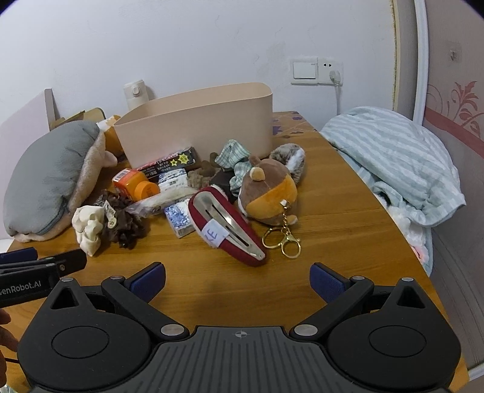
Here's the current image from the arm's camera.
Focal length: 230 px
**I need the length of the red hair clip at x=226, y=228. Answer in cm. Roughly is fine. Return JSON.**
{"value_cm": 10}

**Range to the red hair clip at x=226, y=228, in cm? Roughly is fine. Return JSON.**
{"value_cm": 23}

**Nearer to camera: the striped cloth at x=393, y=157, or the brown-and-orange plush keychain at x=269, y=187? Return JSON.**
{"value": "brown-and-orange plush keychain"}

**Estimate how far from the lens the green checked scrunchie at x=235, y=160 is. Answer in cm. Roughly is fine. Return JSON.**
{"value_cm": 28}

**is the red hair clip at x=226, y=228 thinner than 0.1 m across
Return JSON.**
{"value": true}

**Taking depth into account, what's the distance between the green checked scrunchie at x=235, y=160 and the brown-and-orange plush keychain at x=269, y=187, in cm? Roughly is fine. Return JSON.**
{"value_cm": 8}

